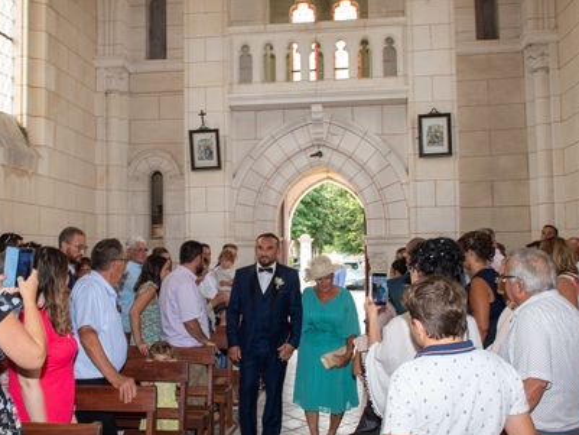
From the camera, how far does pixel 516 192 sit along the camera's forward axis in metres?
12.4

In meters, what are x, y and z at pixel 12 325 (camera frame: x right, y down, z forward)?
(-0.93, 0.37, 2.24)

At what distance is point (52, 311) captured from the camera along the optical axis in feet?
10.5

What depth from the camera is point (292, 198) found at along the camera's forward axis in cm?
1607

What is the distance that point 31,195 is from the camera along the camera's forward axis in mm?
9350

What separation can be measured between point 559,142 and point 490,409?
10.0 meters

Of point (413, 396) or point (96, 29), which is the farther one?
point (96, 29)

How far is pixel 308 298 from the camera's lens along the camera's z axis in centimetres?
569

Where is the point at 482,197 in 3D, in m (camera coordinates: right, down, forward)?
(3.44, -0.36, 12.46)

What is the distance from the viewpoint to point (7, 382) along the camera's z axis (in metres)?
3.36

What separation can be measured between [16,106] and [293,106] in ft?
14.0

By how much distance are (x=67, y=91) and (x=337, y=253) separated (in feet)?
86.8

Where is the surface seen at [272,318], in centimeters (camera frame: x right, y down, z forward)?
(-15, 84, 571)

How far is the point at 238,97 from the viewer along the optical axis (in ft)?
35.7

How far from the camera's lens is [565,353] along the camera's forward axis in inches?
119

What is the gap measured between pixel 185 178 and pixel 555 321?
8.48 m

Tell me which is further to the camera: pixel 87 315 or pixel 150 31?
pixel 150 31

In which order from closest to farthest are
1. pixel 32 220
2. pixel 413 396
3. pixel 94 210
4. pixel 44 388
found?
pixel 413 396, pixel 44 388, pixel 32 220, pixel 94 210

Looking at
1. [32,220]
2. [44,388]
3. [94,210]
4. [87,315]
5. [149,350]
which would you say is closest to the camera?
[44,388]

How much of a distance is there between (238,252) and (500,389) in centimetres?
868

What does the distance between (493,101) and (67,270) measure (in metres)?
10.7

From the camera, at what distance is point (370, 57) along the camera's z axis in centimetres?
1105

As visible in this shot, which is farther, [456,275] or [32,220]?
[32,220]
